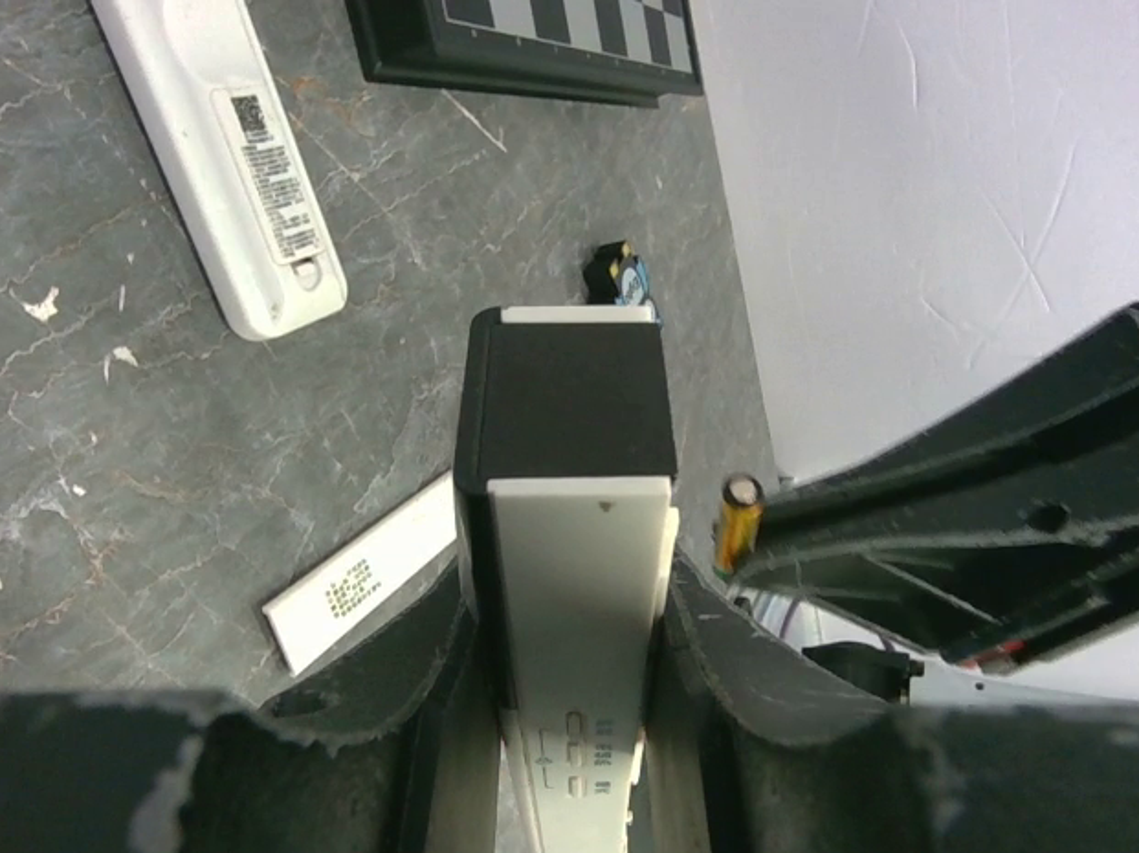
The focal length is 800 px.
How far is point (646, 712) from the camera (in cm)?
11.8
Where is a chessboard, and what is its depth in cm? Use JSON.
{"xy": [586, 50], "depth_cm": 42.3}
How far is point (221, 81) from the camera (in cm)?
24.5
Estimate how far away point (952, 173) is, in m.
0.668
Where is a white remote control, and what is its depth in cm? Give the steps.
Pixel: (186, 41)
Edges: (165, 177), (288, 125)
Span in pixels = sqrt((288 - 165)^2 + (177 - 125)^2) = 134 px
Actual span: about 4.3 cm
Depth = focal length * actual span / span in pixels = 800 * 4.3 / 134 = 25.7 cm
